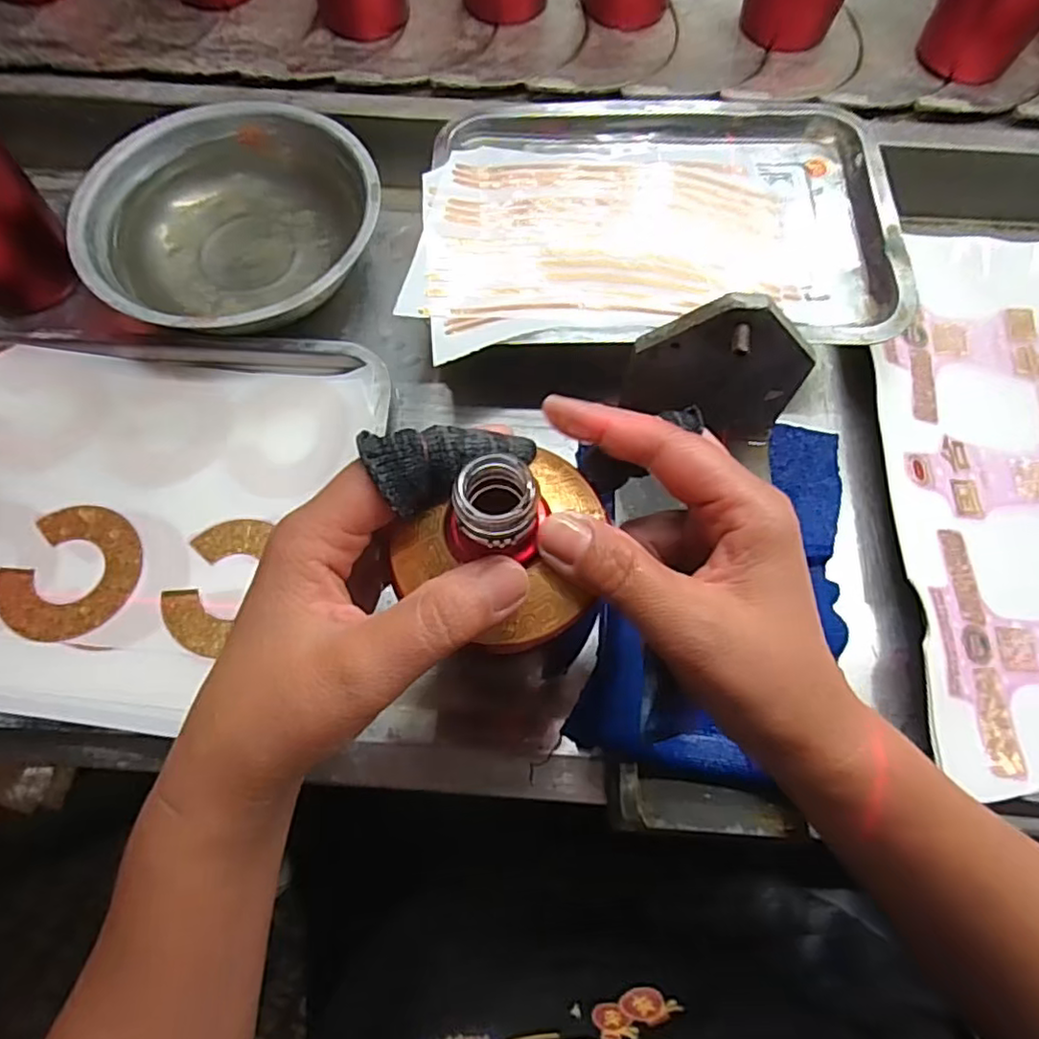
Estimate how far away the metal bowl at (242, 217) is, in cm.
44.7
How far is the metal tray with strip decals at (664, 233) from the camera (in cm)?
42.6
